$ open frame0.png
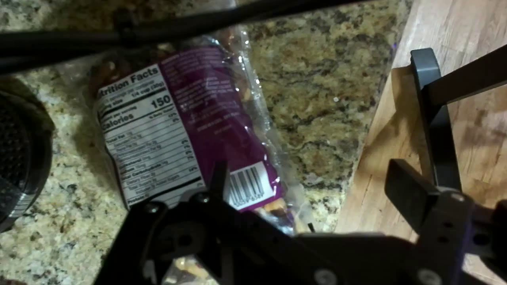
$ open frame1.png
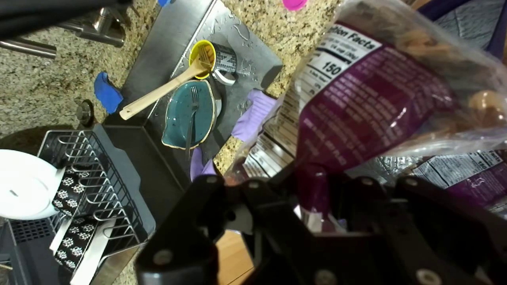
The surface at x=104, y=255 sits 61.7 cm from the camera.
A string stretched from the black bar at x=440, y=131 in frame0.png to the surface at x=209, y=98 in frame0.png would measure 103.0 cm.
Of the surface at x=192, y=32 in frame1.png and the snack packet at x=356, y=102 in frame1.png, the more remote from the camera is the surface at x=192, y=32 in frame1.png.
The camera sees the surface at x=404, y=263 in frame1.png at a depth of 7.4 cm.
